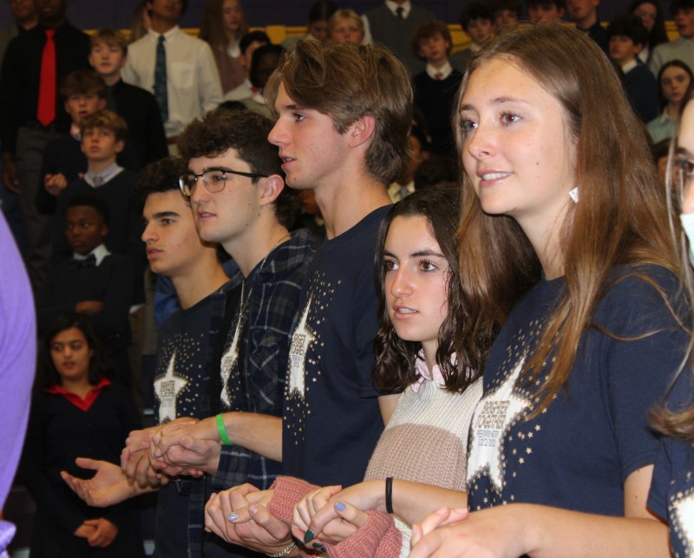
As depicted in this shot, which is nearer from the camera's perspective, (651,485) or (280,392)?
(651,485)

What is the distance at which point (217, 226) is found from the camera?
3.34 metres

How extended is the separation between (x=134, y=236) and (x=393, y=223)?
12.1 feet

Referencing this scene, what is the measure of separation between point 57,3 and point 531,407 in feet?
20.4

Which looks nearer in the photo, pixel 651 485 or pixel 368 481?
pixel 651 485

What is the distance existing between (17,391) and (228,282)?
85.6 inches

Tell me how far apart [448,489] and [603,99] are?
2.81 feet

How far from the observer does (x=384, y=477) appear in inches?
88.3

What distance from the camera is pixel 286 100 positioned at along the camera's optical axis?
2.84 metres

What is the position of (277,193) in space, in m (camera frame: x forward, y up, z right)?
(3.42, 0.30, -0.24)

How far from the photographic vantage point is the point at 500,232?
2133mm

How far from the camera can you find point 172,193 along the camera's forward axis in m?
4.04

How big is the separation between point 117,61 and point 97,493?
158 inches

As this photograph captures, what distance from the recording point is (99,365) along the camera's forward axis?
4.98 metres

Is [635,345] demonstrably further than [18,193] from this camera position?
No

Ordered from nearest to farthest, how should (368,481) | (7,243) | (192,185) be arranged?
(7,243) < (368,481) < (192,185)

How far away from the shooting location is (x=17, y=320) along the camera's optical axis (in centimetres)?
143

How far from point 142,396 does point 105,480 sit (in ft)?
7.31

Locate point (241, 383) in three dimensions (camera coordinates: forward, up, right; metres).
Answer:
(3.16, -0.34, -0.34)

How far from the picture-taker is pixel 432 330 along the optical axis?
234 centimetres

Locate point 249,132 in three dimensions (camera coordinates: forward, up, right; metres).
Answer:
(3.48, 0.52, -0.34)

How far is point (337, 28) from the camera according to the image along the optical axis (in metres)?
7.53

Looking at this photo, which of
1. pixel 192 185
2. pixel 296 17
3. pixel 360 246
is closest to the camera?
pixel 360 246
